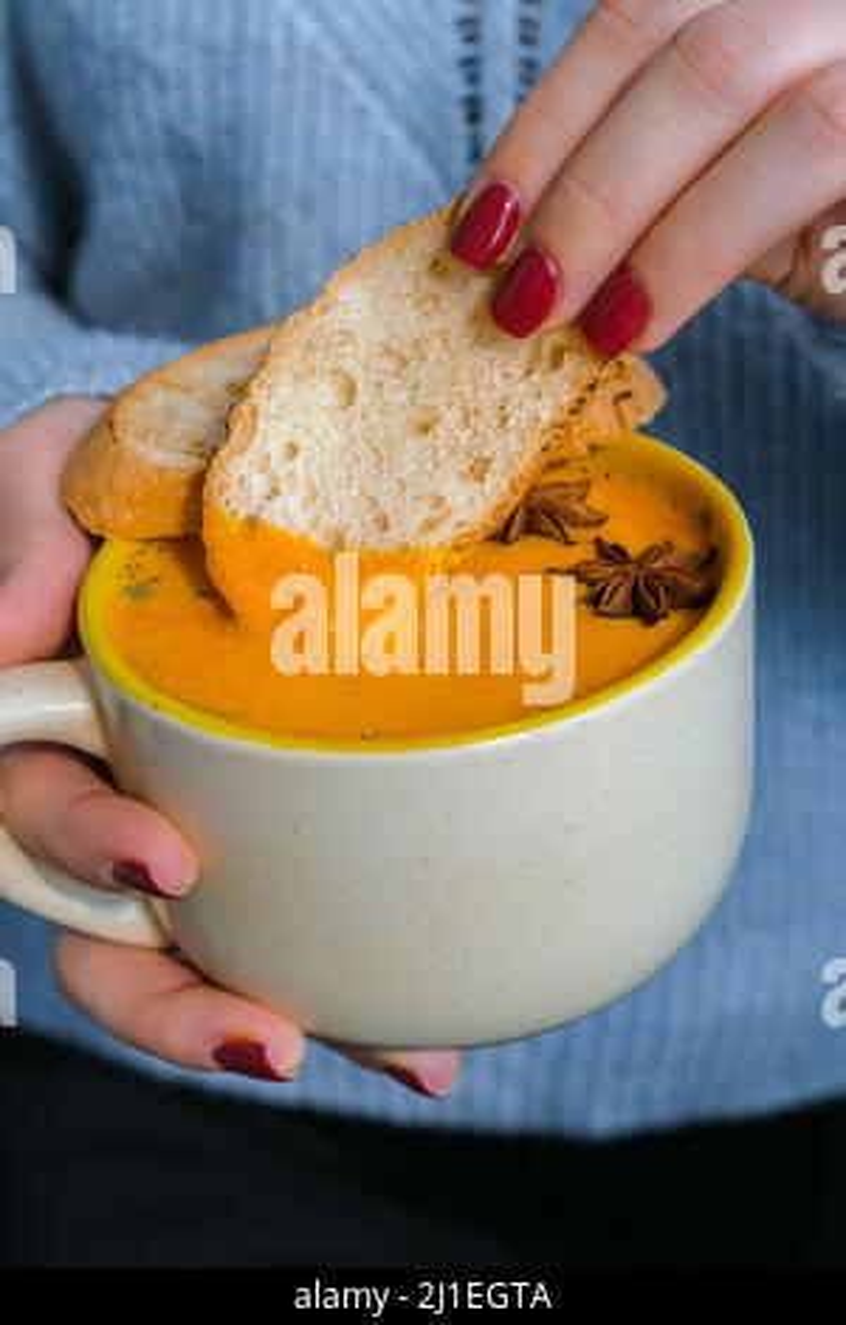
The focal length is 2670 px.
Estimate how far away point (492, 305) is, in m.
0.448
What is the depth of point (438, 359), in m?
0.460
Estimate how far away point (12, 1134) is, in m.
0.620
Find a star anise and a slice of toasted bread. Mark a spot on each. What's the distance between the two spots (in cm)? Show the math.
Star anise: at (644, 579), depth ≈ 43.8 cm
Slice of toasted bread: at (410, 404), depth ≈ 46.1 cm
Offset across the image ≈ 4.9 cm
Depth offset = 46.1 - 43.8 = 2.3 cm
Distance = sqrt(offset across the image^2 + depth offset^2) = sqrt(4.9^2 + 2.3^2) = 5.4 cm
